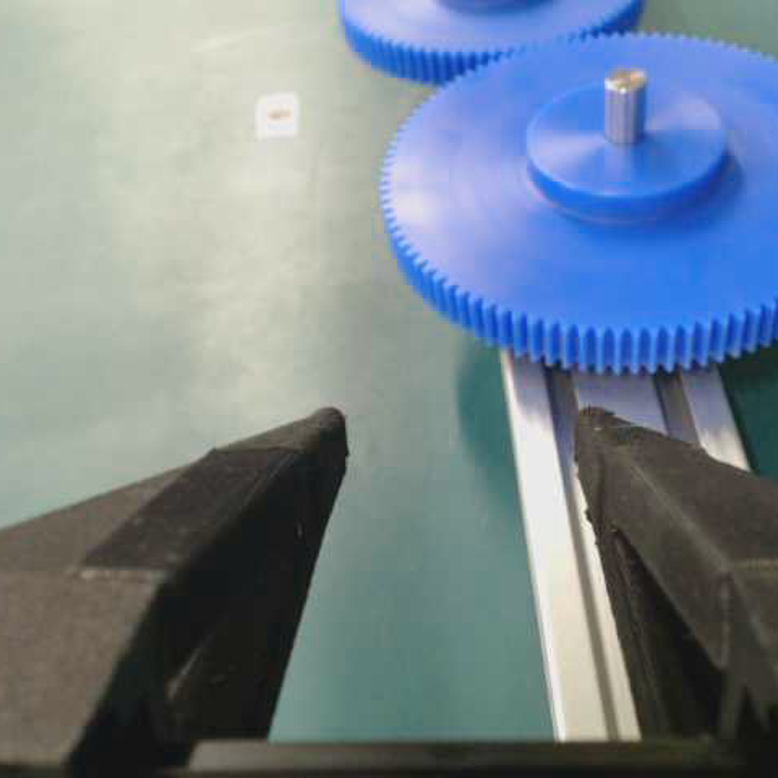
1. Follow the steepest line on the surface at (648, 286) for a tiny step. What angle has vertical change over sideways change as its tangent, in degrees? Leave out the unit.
1
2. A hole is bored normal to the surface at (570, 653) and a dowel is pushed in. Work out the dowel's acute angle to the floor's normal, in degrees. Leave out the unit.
2
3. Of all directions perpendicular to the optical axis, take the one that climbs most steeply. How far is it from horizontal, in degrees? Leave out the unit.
44
